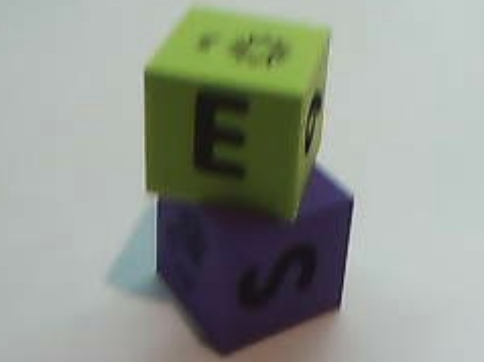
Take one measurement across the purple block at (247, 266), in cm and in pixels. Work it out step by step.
Real size ≈ 7.1 cm
Edge pixels: (163, 284), (348, 245)
Size in the image = √((348 − 163)² + (284 − 245)²) = 189 px
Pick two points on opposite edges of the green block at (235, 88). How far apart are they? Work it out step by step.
Real size ≈ 6.5 cm
Edge pixels: (217, 204), (247, 15)
Size in the image = √((247 − 217)² + (204 − 15)²) = 191 px
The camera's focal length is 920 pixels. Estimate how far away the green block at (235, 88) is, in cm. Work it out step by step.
Depth = focal length × real size ÷ size in the image = 920 × 6.5 ÷ 191 = 31.3 cm
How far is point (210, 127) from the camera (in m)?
0.289
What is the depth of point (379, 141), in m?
0.442
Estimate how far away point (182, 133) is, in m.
0.292
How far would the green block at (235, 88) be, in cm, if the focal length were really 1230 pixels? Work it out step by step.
Depth = focal length × real size ÷ size in the image = 1230 × 6.5 ÷ 191 = 41.9 cm
